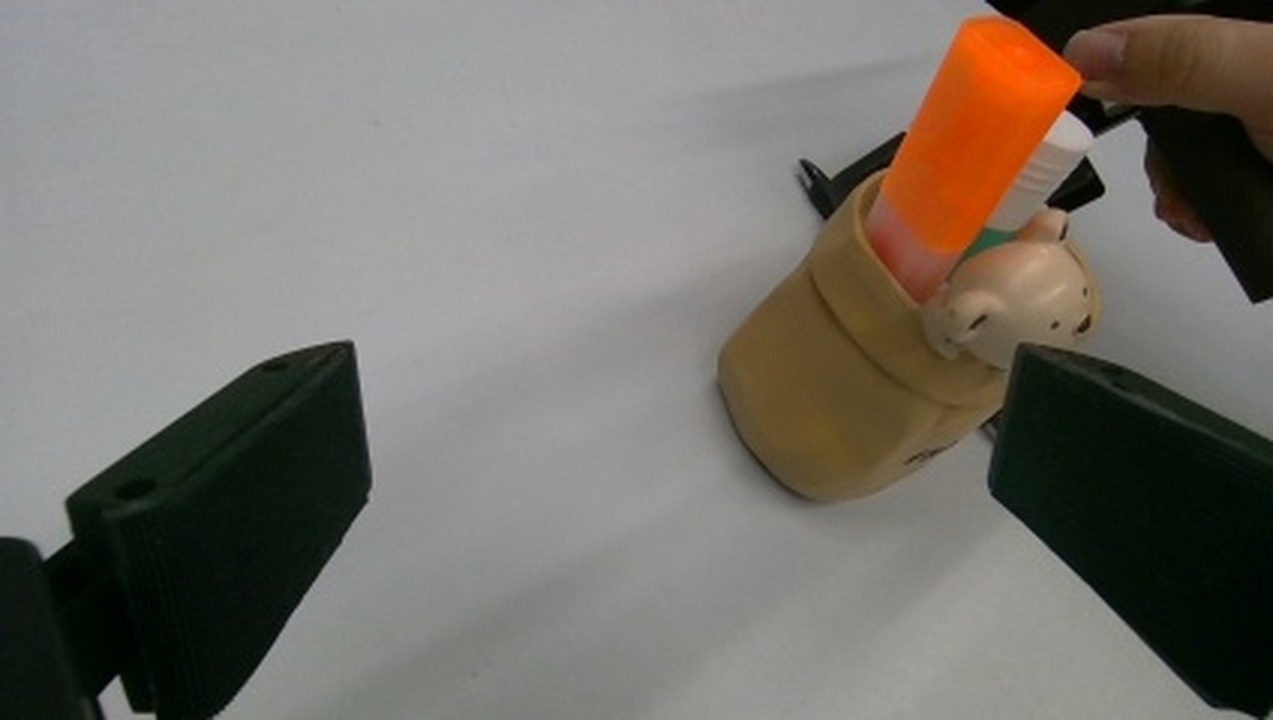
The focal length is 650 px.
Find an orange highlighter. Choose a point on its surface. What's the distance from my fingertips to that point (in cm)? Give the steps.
Where the fingertips would meet: at (694, 372), depth ≈ 11.2 cm
Orange highlighter: at (1004, 82), depth ≈ 11.4 cm
Ahead = object depth - fingertip depth = 11.4 - 11.2 = 0.2 cm
Right of the fingertips ≈ 5.5 cm
Down from the fingertips ≈ -5.1 cm
Straight-line distance = √(ahead² + right² + down²) = √(0.2² + 5.5² + (-5.1)²) = 7.5 cm
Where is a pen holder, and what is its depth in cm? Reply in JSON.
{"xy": [851, 403], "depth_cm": 16.9}
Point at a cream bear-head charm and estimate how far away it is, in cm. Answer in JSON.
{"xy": [1019, 295], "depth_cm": 12.7}
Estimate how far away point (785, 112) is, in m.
0.33
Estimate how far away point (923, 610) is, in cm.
19.3
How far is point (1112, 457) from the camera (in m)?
0.07
